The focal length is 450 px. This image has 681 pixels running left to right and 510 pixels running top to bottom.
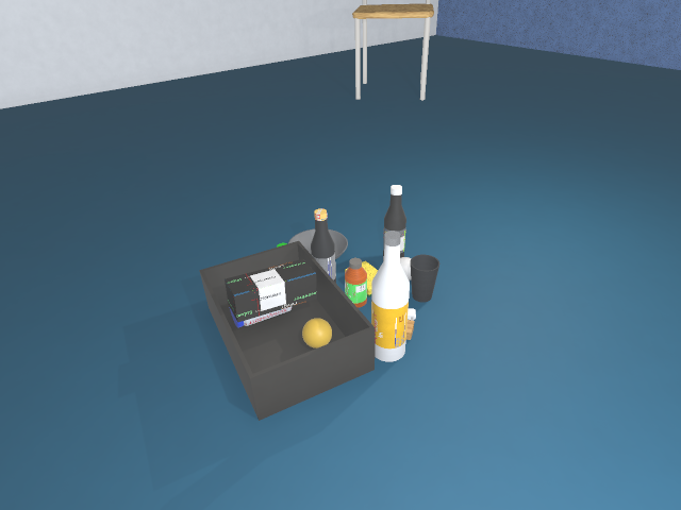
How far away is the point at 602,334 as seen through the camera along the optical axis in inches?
40.84

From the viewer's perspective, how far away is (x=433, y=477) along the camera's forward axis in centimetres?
77.0

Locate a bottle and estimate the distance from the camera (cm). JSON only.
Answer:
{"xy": [355, 283], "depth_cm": 109.6}

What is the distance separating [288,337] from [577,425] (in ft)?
2.005

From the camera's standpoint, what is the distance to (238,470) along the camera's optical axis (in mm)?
791

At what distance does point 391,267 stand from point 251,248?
63.1 centimetres

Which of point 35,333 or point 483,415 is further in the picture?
point 35,333

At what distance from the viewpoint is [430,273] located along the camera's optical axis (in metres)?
1.088

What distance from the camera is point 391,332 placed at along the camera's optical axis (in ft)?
3.076

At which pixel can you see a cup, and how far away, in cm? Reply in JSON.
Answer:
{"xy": [424, 278], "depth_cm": 109.8}

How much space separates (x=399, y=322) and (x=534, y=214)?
825 mm

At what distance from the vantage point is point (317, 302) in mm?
1157

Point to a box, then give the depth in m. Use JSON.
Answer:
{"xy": [270, 289], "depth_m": 0.981}

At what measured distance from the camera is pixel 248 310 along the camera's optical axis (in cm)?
97.8

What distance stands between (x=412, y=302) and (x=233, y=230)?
65.5cm

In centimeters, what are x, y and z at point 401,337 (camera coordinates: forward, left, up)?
(95.8, -12.9, -17.4)

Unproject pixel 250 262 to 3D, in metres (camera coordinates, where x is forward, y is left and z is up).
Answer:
(1.138, 0.225, -0.020)

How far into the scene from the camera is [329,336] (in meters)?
0.999

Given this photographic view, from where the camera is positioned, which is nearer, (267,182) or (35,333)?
(35,333)

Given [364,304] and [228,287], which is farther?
[364,304]
